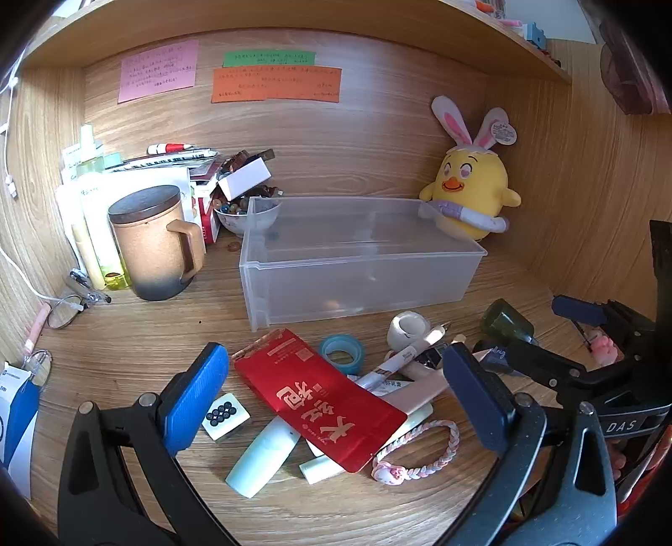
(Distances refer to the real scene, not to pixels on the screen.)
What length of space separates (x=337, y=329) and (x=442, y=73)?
492 millimetres

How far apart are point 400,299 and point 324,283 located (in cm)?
9.0

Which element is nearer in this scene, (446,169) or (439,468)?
(439,468)

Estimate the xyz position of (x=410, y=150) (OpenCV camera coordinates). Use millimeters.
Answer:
(144, -234, 444)

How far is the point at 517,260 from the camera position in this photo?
0.405 meters

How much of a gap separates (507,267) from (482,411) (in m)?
0.405

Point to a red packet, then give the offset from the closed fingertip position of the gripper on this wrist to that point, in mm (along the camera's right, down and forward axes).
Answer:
(319,408), offset (-10, 53, 20)

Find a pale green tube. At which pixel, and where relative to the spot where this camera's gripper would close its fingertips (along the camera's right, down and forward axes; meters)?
(265, 456), offset (-0.045, 0.083, -0.001)

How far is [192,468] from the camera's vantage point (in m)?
0.120

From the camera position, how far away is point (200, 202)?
11.87 inches

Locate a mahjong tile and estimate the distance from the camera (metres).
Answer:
(225, 414), 0.148 metres

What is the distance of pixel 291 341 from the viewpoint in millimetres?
196

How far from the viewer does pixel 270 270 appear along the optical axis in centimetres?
20.0

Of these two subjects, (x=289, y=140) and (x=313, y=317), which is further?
(x=289, y=140)

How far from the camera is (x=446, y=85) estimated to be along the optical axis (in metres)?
0.372

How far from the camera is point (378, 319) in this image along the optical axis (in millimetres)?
265

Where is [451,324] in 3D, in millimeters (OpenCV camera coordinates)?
(128, 58, 263)

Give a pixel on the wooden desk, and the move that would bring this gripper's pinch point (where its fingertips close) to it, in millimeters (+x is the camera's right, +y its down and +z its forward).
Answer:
(139,336), offset (-204, 32, 74)

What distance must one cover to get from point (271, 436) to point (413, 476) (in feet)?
0.334

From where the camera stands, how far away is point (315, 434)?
0.431 feet

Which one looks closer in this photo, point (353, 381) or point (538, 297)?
point (353, 381)
